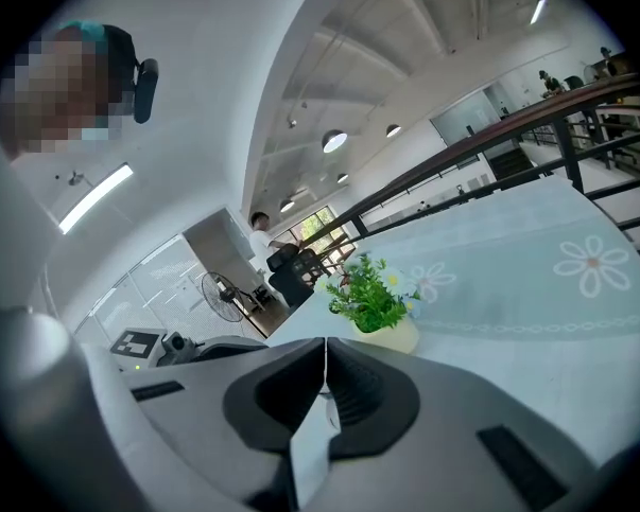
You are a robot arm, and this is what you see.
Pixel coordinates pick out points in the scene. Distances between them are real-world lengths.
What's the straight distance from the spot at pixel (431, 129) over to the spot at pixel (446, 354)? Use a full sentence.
Going straight from the spot at pixel (431, 129) to the spot at pixel (446, 354) covers 7.13 meters.

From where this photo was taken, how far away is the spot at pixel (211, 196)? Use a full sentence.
Relative to the camera, the spot at pixel (211, 196) sits at a depth of 2.58 meters.

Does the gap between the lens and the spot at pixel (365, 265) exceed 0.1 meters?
Yes

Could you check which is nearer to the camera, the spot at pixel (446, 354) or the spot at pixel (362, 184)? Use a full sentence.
Of the spot at pixel (446, 354) and the spot at pixel (362, 184), the camera is closer to the spot at pixel (446, 354).

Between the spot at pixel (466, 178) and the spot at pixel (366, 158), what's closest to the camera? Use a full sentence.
Depth-wise, of the spot at pixel (466, 178) and the spot at pixel (366, 158), the nearer is the spot at pixel (466, 178).

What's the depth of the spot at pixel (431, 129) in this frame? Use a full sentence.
In this image, the depth of the spot at pixel (431, 129) is roughly 4.09 meters.

